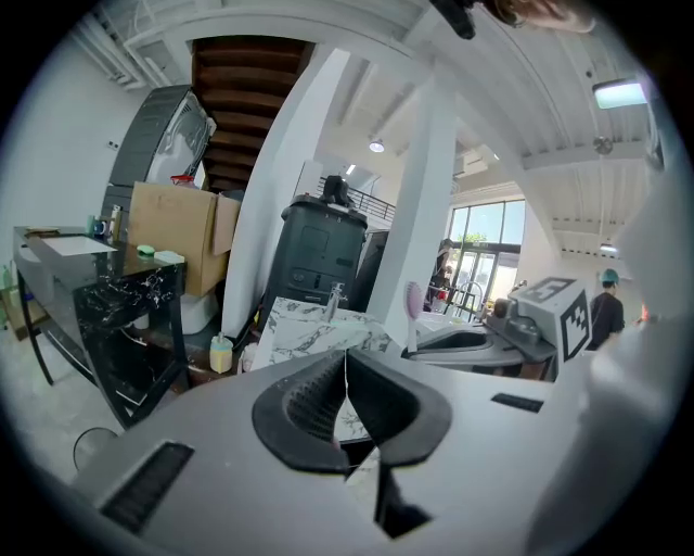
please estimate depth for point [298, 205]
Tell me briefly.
Approximately 90.8 cm.
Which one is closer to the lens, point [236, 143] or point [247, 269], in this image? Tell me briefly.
Point [247, 269], it seems.
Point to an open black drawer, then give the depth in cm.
No open black drawer in view, so I can't say.
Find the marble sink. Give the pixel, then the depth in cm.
[310, 326], 59.9 cm
